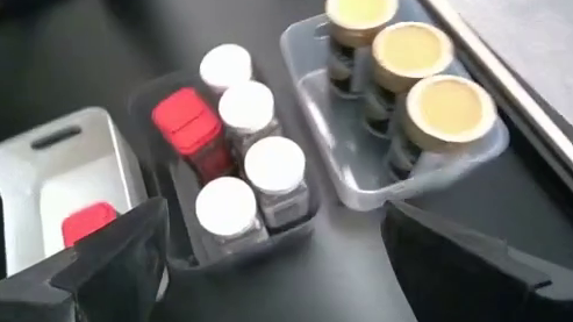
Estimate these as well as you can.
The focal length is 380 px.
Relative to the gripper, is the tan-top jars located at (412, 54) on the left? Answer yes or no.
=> No
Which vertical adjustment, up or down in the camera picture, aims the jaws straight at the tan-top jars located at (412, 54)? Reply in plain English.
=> Shift up, then it points at the tan-top jars located at (412, 54).
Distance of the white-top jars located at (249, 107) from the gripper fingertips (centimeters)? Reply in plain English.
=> Approximately 22.3 cm.
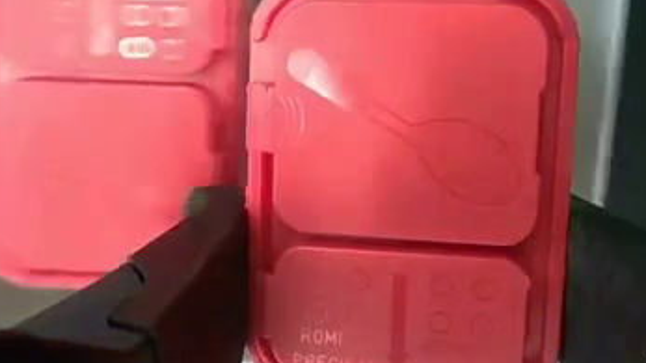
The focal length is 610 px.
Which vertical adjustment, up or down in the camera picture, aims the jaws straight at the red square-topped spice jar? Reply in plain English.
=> Shift up, then it points at the red square-topped spice jar.
